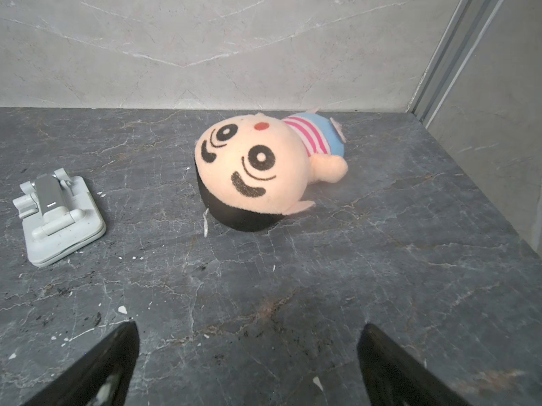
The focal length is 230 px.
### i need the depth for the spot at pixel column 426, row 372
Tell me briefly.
The camera is 2.7 inches from the spot at pixel column 426, row 372.

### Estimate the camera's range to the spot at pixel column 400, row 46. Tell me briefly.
I'd say 15.3 inches.

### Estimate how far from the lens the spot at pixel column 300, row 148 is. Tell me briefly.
It's roughly 8.0 inches from the lens.

